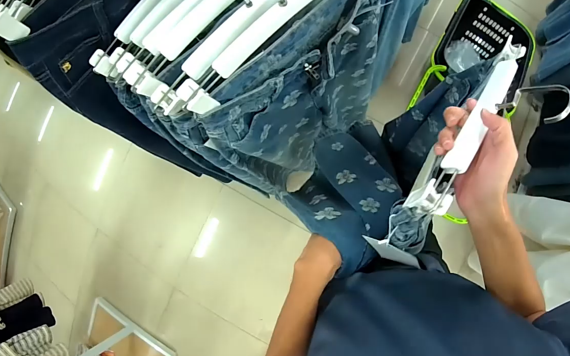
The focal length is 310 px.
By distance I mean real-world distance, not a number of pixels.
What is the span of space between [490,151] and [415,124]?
13.83 inches

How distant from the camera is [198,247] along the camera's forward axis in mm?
1562

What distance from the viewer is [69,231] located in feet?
5.790

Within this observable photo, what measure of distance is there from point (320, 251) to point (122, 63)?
0.352m

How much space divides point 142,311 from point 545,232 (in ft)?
6.502

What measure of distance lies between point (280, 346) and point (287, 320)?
0.141 feet

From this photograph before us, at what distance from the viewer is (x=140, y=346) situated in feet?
4.868

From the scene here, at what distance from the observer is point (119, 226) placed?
168.5cm

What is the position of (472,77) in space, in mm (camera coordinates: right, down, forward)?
(307, -176, 435)

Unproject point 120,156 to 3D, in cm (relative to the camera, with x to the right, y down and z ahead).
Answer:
(-97.7, -14.4, 167.9)

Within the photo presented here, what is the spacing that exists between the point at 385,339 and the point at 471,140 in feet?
0.729

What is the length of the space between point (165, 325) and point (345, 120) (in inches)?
57.63

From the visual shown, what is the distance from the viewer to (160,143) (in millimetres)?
581

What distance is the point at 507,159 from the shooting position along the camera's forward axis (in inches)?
9.69

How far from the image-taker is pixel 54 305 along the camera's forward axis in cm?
171.6

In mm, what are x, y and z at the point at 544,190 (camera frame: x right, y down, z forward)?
(1222, 35, 1105)

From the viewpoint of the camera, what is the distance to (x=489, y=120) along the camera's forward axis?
25.9cm

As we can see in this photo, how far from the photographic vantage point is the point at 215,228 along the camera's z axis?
1.512m
